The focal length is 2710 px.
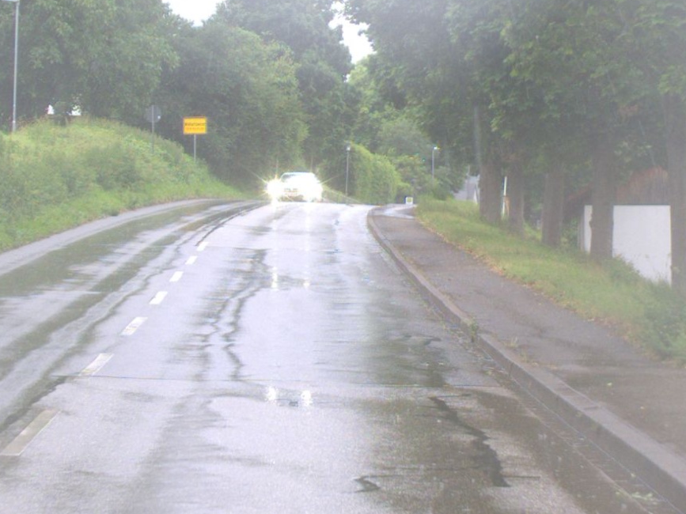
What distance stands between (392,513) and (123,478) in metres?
2.16

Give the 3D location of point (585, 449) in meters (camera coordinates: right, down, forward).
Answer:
(1.49, 1.18, 16.72)

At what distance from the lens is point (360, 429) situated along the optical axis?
18037 millimetres

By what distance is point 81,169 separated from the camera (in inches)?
2832

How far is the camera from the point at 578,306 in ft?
109

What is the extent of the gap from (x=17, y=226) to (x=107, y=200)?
63.3 feet

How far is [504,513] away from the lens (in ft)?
44.3

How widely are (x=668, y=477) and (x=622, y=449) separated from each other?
1.89 meters

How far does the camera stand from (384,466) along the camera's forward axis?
15661mm

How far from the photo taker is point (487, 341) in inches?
1115

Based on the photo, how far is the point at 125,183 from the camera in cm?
7757

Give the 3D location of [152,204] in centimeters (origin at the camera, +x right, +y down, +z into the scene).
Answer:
(-557, -152, 7901)

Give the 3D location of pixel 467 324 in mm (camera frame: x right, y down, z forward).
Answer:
(1422, 769, 31001)

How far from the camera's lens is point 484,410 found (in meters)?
19.6

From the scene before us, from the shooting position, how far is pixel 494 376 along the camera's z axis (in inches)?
916
